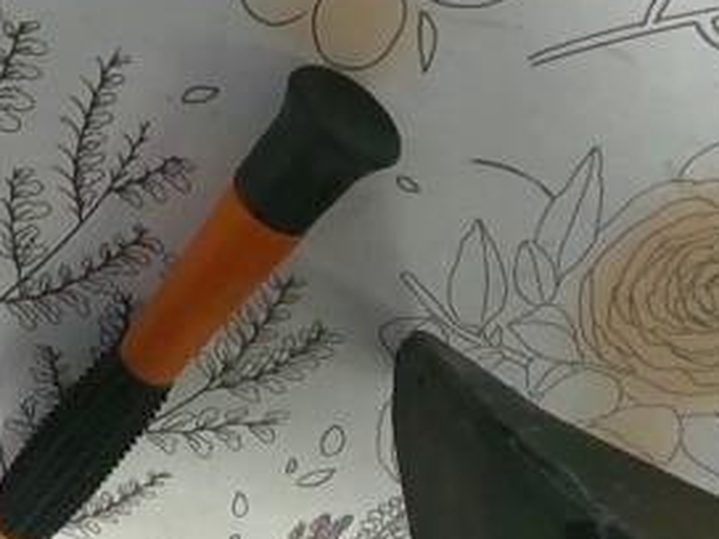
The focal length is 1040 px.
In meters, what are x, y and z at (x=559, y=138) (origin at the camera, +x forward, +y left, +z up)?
(0.134, -0.024, 0.016)

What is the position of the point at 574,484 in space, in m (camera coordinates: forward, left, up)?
(0.093, -0.018, -0.018)

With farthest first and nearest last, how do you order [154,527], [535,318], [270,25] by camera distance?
[154,527]
[535,318]
[270,25]

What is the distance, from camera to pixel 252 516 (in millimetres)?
174

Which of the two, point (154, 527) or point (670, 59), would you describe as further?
point (154, 527)

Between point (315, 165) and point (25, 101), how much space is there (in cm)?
4.0

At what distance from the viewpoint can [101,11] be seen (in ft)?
0.398

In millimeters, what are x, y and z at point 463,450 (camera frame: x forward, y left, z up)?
(112, -11, -19)

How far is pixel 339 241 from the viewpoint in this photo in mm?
142

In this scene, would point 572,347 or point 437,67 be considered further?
point 572,347

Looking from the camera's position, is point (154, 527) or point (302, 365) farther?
point (154, 527)

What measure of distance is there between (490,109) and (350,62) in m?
0.019

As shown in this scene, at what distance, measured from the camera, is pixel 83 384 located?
0.145 metres

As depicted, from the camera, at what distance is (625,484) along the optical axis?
94 millimetres

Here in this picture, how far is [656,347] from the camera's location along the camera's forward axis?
0.508ft

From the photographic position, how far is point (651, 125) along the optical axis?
0.439ft

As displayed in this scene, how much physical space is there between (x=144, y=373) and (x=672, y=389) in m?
0.077

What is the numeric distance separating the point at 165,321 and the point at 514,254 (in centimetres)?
4.8

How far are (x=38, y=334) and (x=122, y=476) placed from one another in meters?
0.032

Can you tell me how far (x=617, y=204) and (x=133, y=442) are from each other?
0.248ft

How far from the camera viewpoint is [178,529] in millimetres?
176

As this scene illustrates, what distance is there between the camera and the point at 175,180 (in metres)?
0.135

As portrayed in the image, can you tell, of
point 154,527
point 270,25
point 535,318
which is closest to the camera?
point 270,25
